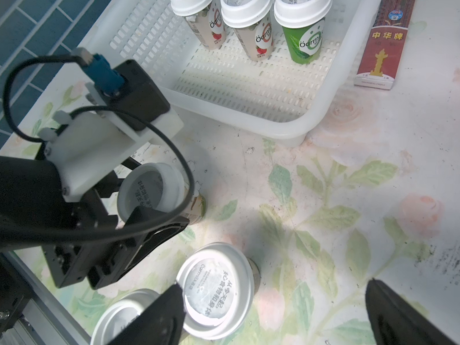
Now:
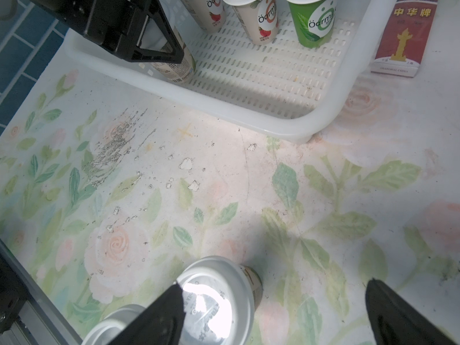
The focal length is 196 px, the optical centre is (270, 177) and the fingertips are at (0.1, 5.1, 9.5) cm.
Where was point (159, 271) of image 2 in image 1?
[163, 265]
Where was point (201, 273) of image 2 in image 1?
[207, 256]
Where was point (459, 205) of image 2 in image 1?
[429, 198]
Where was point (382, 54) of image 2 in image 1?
[363, 70]
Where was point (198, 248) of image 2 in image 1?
[200, 242]
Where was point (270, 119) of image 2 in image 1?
[266, 122]
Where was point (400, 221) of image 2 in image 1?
[380, 212]
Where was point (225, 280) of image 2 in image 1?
[229, 261]
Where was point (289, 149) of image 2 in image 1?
[283, 151]
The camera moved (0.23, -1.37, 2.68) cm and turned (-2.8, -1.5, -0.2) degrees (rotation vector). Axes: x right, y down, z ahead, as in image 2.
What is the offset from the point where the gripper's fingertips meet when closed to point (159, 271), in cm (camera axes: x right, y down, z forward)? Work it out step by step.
Same point in image 1: (163, 265)
Lens distortion: small
Corrected for the turn = (163, 265) rotated by (2.8, 1.5, 0.2) degrees = (171, 252)
Shift in y = 252 - 271 = -19 px
Pixels from centre = 252 - 177 = 75 px
Depth = (focal length * move down - pixels from centre * move ahead) / shift = (196 * (-1.37) - 75 * 2.68) / (-19) = (-268.52 - 201) / (-19) = -469.52 / (-19) = 24.7 cm
Right of the camera ~ -14.1 cm
Down from the camera ~ 11.0 cm
From the fingertips = (right, down, depth) - fingertips = (-14.1, 11.0, 24.7) - (0.1, 5.1, 9.5) = (-14.2, 5.9, 15.2) cm
Would closing now pinch that exact spot? no
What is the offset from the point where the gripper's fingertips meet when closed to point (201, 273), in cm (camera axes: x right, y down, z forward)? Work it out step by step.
Same point in image 1: (207, 256)
Lens distortion: small
Corrected for the turn = (207, 256) rotated by (2.8, 1.5, 0.2) degrees = (213, 244)
Shift in y = 244 - 273 = -29 px
Pixels from centre = 244 - 177 = 67 px
Depth = (focal length * move down - pixels from centre * move ahead) / shift = (196 * (-1.37) - 67 * 2.68) / (-29) = (-268.52 - 179.56) / (-29) = -448.08 / (-29) = 15.5 cm
Right of the camera ~ -5.5 cm
Down from the camera ~ 7.1 cm
From the fingertips = (right, down, depth) - fingertips = (-5.5, 7.1, 15.5) - (0.1, 5.1, 9.5) = (-5.6, 2.0, 6.0) cm
Would closing now pinch that exact spot? no
